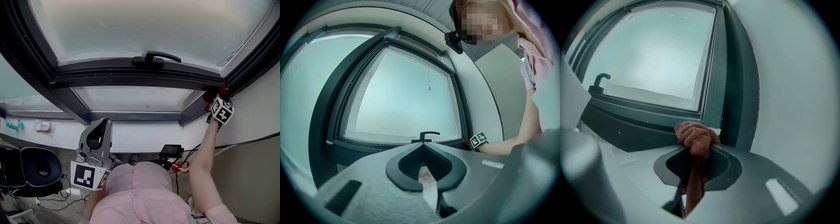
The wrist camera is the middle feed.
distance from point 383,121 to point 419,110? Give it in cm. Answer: Roughly 22.4 centimetres in a straight line.
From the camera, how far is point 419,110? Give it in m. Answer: I'd say 0.422 metres.
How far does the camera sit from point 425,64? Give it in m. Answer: 0.616 metres.
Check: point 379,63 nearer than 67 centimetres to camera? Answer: yes
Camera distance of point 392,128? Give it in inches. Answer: Roughly 12.3 inches.
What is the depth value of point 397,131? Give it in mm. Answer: Maybe 320 millimetres.
